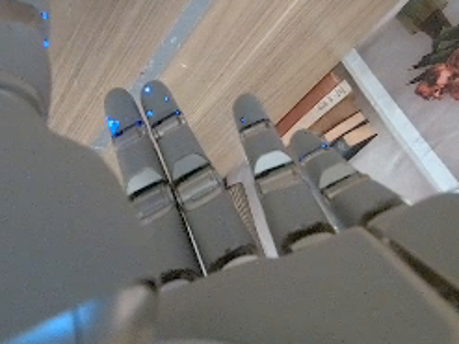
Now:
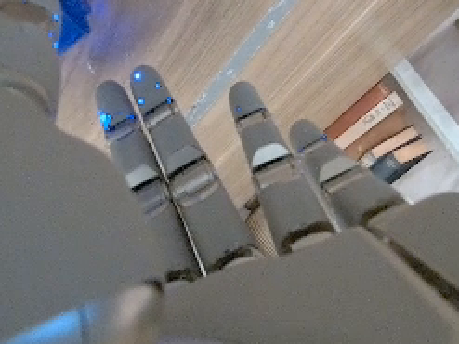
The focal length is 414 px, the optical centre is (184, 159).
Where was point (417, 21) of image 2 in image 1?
[358, 10]
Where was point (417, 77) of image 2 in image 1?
[364, 65]
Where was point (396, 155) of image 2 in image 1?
[347, 138]
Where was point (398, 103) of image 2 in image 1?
[348, 90]
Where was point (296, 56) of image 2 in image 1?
[239, 32]
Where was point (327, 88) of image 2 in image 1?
[278, 71]
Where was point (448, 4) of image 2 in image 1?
out of view
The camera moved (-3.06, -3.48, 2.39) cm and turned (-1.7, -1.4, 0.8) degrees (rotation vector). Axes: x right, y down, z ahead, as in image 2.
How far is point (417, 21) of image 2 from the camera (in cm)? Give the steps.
In image 1: (358, 10)
Lens distortion: small, but non-square pixels can throw off triangulation
Depth by eye ≈ 37.2 cm
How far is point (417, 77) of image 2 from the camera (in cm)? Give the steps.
In image 1: (364, 65)
Lens distortion: small, but non-square pixels can throw off triangulation
Depth by eye ≈ 42.9 cm
